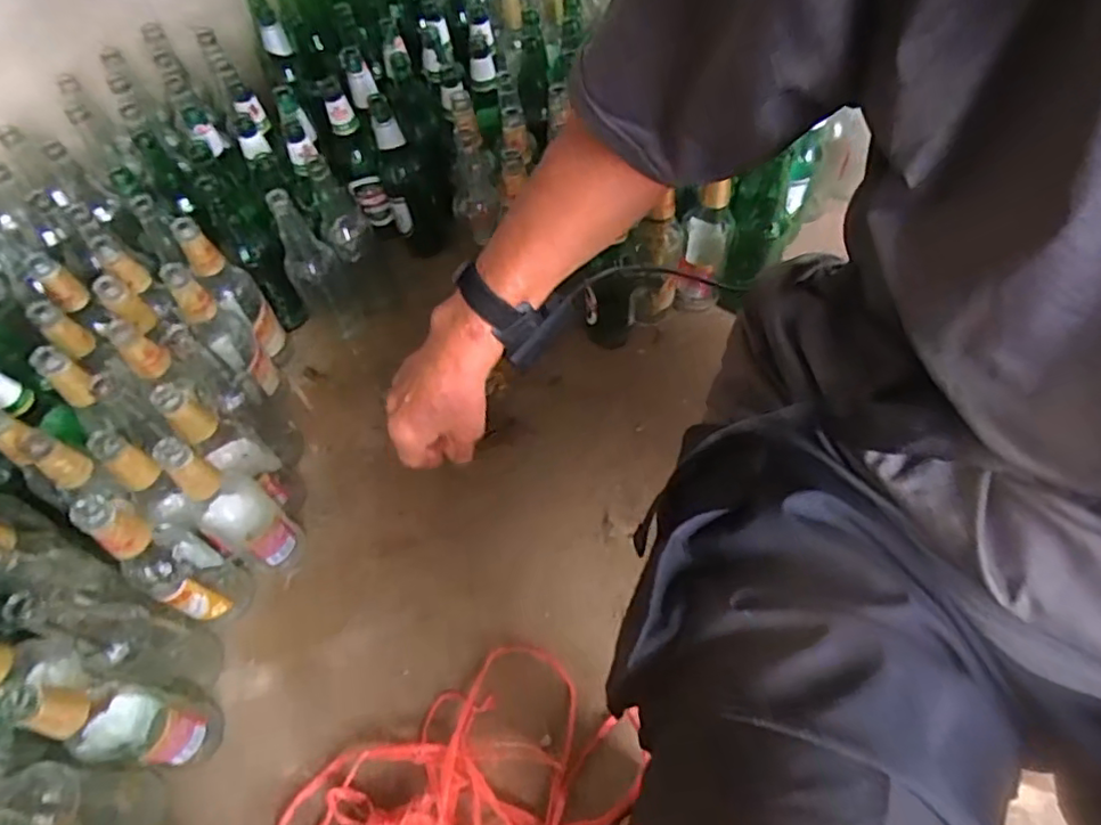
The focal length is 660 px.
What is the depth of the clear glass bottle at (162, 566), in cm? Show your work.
Edges: (78, 496), (220, 618)
Actual size ~ 19.4 cm
Apparent size = sqrt((220 - 78)**2 + (618 - 496)**2) = 187 px
Distance from the camera = focal length * actual size / apparent size = 660 * 19.4 / 187 = 68.5 cm
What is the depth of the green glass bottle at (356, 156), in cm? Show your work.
Edges: (333, 76), (376, 231)
Actual size ~ 24.1 cm
Apparent size = sqrt((376 - 333)**2 + (231 - 76)**2) = 161 px
Distance from the camera = focal length * actual size / apparent size = 660 * 24.1 / 161 = 98.8 cm
